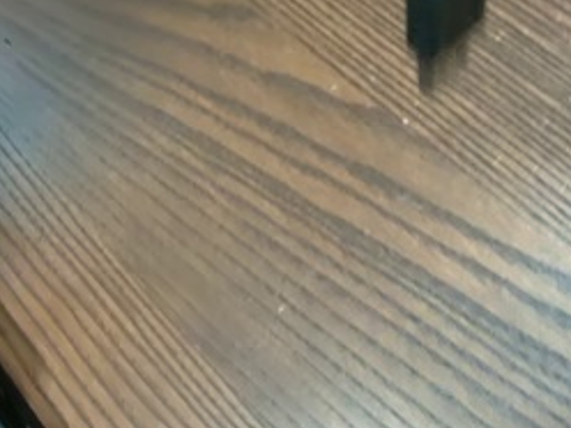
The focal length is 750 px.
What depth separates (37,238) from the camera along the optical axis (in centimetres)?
35.7

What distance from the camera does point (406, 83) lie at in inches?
10.35

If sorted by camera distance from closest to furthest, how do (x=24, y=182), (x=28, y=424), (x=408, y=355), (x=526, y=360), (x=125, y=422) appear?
(x=526, y=360), (x=408, y=355), (x=125, y=422), (x=28, y=424), (x=24, y=182)

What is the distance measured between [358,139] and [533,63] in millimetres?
67

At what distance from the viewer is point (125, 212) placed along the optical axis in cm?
32.9

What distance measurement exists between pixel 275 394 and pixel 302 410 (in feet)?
0.04

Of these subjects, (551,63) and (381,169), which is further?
(381,169)

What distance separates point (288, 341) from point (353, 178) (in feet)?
0.21

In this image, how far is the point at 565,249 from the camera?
22.8 cm

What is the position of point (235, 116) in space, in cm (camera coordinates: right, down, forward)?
(-1.9, -3.9, 30.2)

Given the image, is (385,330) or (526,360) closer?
(526,360)

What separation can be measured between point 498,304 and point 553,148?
5.3cm

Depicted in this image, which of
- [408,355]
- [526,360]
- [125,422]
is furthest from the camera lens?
[125,422]

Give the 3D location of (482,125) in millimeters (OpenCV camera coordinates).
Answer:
(66, -29, 246)

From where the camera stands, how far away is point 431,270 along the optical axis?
251 millimetres

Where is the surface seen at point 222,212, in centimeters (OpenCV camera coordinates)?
(-2.5, 0.0, 30.1)

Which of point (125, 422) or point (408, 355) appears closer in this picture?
point (408, 355)

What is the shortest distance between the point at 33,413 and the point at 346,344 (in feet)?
0.54

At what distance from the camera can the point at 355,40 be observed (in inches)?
10.85

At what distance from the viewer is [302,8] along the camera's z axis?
0.951ft

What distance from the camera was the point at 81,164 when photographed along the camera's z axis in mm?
346

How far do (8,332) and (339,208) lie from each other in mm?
185

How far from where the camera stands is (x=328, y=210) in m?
0.28
